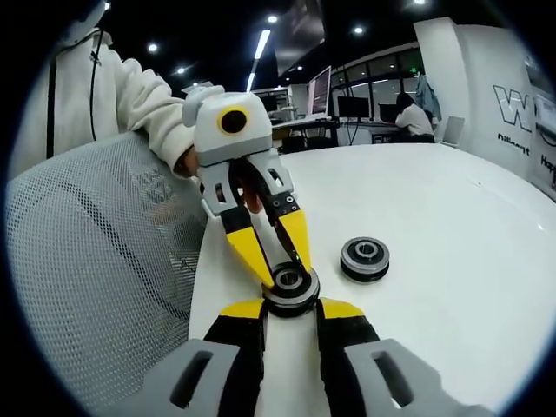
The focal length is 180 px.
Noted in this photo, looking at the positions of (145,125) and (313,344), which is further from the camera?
(145,125)

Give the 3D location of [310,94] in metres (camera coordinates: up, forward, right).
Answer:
(0.653, 0.850, 0.140)

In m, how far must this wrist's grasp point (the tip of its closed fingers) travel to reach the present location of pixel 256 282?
0.040

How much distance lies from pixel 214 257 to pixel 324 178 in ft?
0.851

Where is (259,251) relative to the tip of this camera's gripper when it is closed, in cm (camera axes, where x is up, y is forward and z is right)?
(3.3, 0.9, -2.3)

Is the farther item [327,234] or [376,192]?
[376,192]

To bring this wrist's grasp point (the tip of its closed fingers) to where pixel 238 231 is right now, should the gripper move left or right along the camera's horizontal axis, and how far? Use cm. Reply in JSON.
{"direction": "left", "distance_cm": 4.0}

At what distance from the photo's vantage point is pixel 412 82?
205.2 cm

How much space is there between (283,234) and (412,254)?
12.9cm

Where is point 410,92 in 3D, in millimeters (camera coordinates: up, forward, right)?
(2194, 2205, 2271)

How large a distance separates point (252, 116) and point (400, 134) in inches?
84.83

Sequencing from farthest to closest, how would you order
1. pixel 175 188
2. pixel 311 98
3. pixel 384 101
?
1. pixel 384 101
2. pixel 311 98
3. pixel 175 188

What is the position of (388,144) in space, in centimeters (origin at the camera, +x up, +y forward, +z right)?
(29.9, 66.8, 44.9)

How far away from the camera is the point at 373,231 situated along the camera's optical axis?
0.192 m

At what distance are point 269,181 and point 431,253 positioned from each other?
179 millimetres

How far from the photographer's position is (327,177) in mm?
363

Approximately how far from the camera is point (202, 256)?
19.2 centimetres

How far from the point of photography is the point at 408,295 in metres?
0.112

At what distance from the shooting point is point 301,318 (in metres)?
0.117

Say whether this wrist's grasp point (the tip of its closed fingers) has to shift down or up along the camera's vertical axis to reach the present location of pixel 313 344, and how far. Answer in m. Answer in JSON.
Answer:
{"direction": "down", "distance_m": 0.023}

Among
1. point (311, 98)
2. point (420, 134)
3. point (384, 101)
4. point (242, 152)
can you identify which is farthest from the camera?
point (384, 101)

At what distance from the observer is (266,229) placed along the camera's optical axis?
0.226 metres

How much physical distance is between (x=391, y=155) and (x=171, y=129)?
0.569m

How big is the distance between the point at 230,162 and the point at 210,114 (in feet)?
0.171

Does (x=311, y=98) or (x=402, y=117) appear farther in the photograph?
(x=402, y=117)

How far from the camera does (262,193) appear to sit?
166 millimetres

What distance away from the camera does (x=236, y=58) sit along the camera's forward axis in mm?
2809
